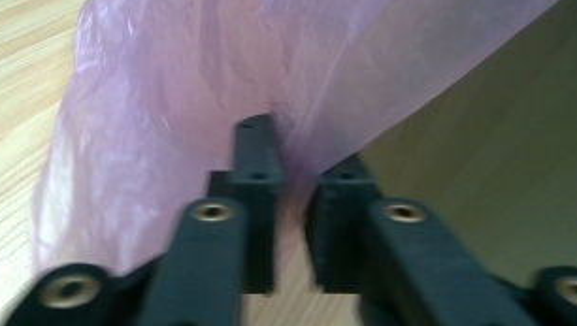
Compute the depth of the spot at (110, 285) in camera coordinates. ~0.058 m
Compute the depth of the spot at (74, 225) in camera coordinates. ~0.175 m
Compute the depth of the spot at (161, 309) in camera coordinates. ~0.053 m
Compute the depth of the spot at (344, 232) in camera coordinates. ~0.085 m
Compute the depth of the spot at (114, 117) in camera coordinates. ~0.210 m
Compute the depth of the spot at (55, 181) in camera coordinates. ~0.185 m
